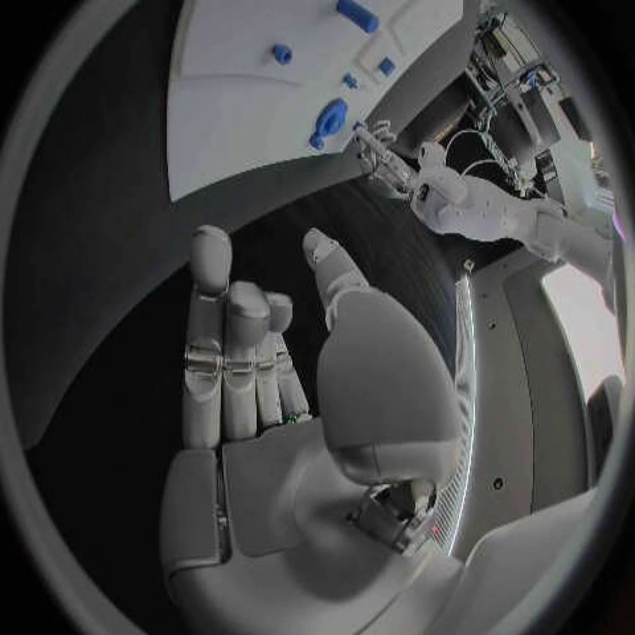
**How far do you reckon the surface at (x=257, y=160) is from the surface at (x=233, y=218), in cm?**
11 cm

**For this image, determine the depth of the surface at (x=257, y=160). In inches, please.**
8 in

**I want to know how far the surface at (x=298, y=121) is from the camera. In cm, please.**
19 cm

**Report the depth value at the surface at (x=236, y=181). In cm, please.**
21 cm

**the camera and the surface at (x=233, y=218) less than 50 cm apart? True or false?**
True

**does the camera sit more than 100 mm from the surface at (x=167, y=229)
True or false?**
True

